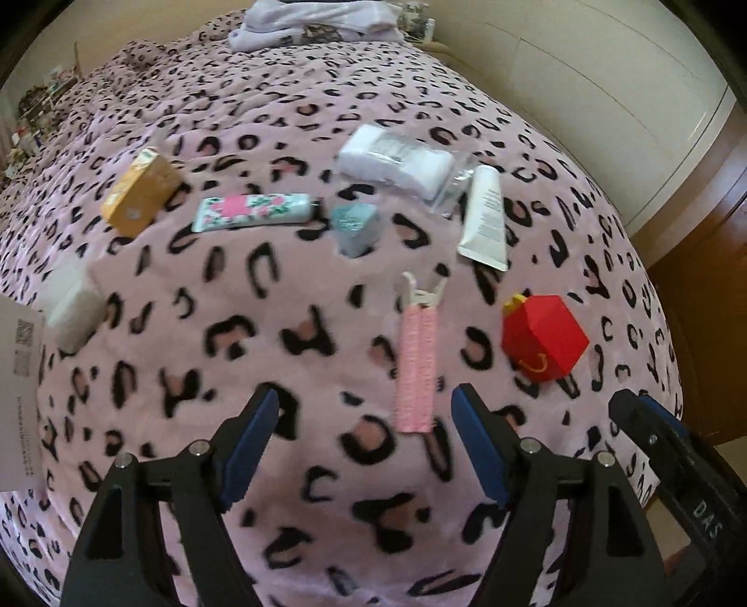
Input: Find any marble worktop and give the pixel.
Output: No marble worktop in view, so I can't say.
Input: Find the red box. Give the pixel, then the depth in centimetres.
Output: (544, 339), 16.4 centimeters
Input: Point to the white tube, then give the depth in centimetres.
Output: (486, 217), 21.5 centimeters
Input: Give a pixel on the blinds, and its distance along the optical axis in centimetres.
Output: No blinds in view, so I can't say.
